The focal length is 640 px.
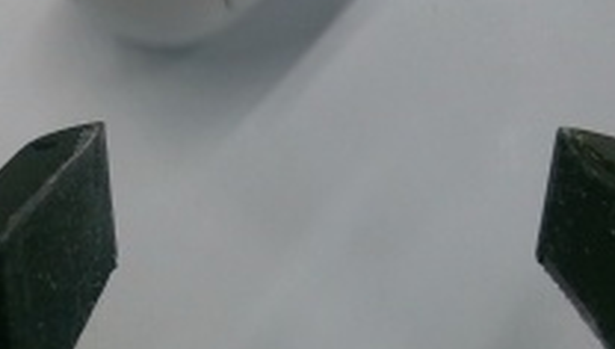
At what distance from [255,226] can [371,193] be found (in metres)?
0.040

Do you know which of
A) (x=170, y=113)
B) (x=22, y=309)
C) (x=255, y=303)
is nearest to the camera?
(x=22, y=309)

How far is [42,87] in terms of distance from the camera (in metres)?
0.231

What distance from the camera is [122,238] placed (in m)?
0.211

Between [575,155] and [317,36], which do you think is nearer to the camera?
[575,155]

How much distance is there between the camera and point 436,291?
0.678 ft

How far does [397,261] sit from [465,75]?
0.075 meters

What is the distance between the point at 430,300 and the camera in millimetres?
205

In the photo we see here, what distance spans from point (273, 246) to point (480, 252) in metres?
0.068

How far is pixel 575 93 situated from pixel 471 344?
10.0 centimetres

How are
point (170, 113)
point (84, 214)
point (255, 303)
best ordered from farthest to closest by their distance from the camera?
point (170, 113), point (255, 303), point (84, 214)

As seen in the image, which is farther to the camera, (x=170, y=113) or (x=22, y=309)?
(x=170, y=113)

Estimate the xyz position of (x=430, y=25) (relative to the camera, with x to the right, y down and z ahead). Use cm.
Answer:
(4.6, -5.6, 24.3)

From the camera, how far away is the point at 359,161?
22.3cm

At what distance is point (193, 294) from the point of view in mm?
205

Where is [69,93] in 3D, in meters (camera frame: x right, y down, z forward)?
(-0.086, -0.029, 0.230)

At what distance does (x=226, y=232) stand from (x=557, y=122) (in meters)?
0.122

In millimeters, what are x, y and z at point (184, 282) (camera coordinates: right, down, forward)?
(-40, 35, 206)

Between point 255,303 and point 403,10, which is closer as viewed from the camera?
point 255,303

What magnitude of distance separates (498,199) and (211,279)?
99 mm

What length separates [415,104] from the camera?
0.759ft

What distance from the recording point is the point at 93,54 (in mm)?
236

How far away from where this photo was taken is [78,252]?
0.094m
